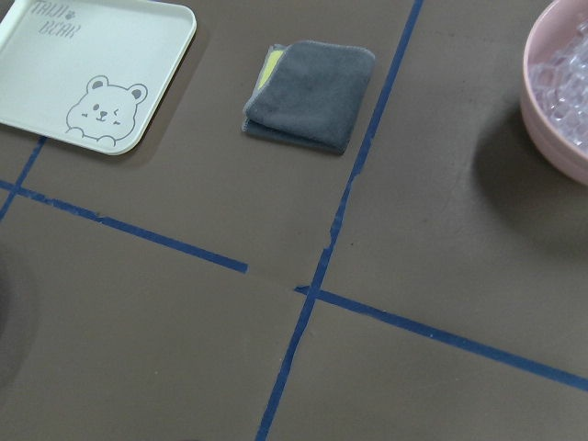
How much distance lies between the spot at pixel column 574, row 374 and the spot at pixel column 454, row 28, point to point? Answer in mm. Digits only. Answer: 365
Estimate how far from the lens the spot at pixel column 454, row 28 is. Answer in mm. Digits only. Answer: 471
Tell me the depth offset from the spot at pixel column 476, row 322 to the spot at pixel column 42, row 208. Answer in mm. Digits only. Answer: 133
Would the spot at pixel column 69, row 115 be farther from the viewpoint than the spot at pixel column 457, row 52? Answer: yes
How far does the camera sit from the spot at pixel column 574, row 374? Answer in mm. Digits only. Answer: 344
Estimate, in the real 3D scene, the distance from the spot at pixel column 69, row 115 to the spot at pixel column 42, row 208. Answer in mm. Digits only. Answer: 125
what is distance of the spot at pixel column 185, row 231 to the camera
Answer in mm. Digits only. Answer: 455
